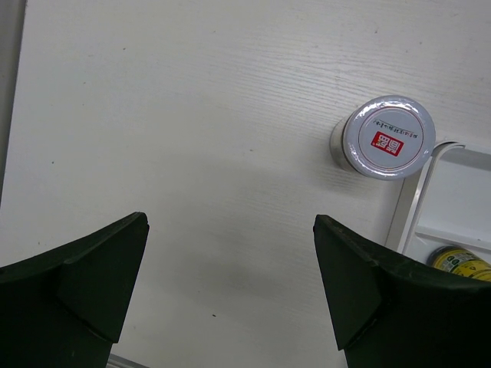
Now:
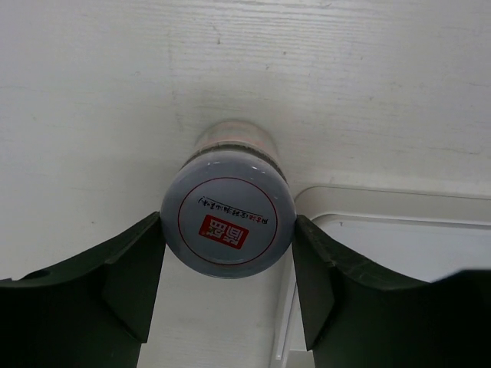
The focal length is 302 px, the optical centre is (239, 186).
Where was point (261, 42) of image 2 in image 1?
[405, 35]
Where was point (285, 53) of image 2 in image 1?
[420, 43]
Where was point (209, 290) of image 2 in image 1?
hidden
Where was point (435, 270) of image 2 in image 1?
out of view
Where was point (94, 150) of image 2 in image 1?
[271, 96]
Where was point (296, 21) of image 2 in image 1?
[431, 24]
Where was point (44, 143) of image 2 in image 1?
[237, 87]
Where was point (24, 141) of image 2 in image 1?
[224, 84]
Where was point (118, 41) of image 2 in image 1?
[309, 26]
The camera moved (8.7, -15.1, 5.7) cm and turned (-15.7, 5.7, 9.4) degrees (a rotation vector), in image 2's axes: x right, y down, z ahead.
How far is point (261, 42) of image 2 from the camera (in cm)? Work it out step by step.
Same point in image 1: (405, 35)
Lens distortion: small
Corrected for the turn = (405, 35) rotated by (15.7, -5.7, -9.4) degrees = (360, -106)
Disparity in y = -106 − 42 = -148 px
Pixels from centre = -106 − 186 = -292 px
Depth = (focal length × move down − pixels from centre × move ahead) / disparity = (302 × (-15.1) − (-292) × 5.7) / (-148) = (-4560.2 − (-1664.4)) / (-148) = -2895.8 / (-148) = 19.6 cm
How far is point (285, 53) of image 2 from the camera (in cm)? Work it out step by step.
Same point in image 1: (420, 43)
Lens distortion: small
Corrected for the turn = (420, 43) rotated by (15.7, -5.7, -9.4) degrees = (377, -96)
Disparity in y = -96 − 53 = -149 px
Pixels from centre = -96 − 186 = -282 px
Depth = (focal length × move down − pixels from centre × move ahead) / disparity = (302 × (-15.1) − (-282) × 5.7) / (-149) = (-4560.2 − (-1607.4)) / (-149) = -2952.8 / (-149) = 19.8 cm
